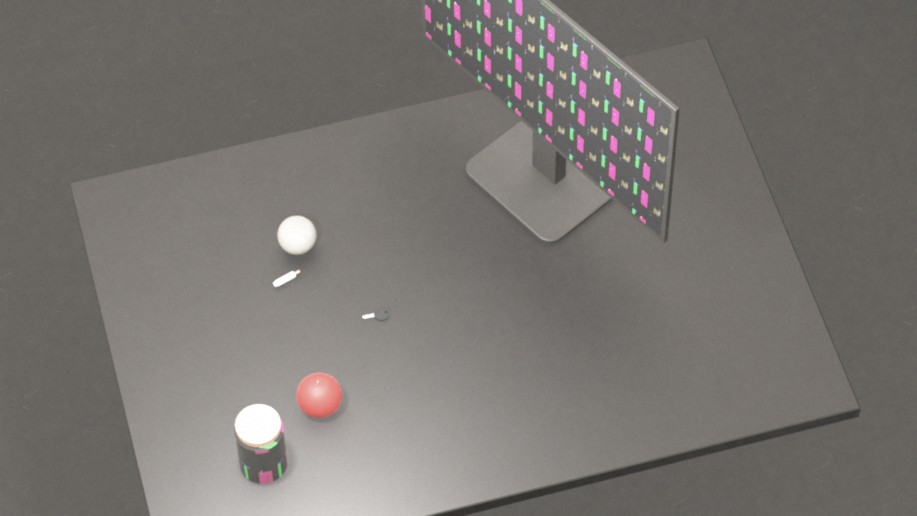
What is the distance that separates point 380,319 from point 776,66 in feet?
5.52

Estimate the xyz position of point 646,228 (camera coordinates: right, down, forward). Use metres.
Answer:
(0.301, -0.048, 4.356)

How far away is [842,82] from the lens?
18.957ft

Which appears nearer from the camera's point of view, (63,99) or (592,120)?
(592,120)

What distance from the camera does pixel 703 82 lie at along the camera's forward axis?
15.340 ft

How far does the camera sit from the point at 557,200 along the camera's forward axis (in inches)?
178.41

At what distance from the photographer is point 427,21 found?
4.53m

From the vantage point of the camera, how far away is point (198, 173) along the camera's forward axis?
180.47 inches

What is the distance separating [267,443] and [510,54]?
0.74 m

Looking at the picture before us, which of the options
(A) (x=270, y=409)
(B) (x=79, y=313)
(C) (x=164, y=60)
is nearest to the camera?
(A) (x=270, y=409)

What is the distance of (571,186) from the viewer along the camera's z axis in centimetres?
454.7

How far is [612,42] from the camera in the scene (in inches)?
230.12

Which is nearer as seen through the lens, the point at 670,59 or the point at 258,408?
the point at 258,408

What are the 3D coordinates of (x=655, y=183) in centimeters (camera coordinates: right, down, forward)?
(30.7, -11.6, 423.4)

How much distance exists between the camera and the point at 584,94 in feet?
13.92

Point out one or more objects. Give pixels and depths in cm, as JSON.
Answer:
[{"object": "monitor", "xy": [564, 115], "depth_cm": 434.1}, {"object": "key", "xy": [379, 314], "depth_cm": 442.1}]

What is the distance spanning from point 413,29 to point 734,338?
169.7 cm

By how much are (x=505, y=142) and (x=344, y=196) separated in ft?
0.95
